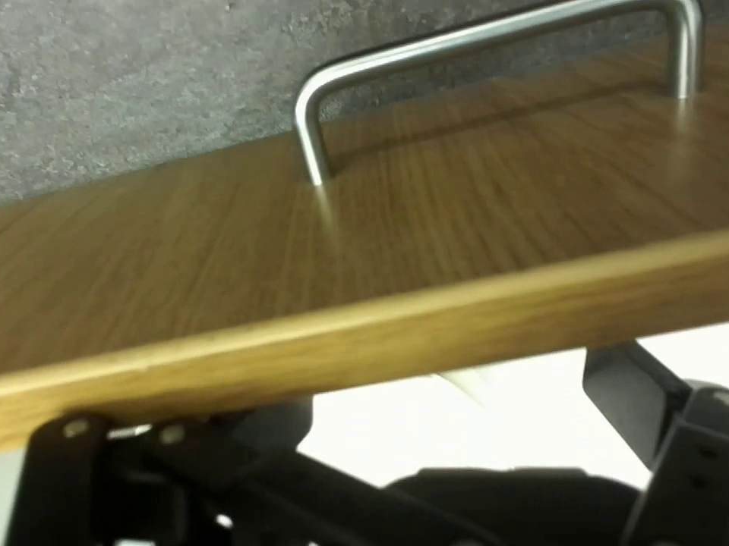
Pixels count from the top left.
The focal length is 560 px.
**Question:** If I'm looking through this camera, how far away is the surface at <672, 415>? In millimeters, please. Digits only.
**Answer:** 126

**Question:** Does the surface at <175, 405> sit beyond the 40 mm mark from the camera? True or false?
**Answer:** True

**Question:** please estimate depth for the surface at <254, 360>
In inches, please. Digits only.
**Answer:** 3.9

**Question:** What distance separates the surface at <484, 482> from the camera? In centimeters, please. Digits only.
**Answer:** 9.6

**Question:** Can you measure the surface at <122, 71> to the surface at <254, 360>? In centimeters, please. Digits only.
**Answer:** 92.8

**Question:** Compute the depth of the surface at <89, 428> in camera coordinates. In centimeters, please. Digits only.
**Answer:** 9.9

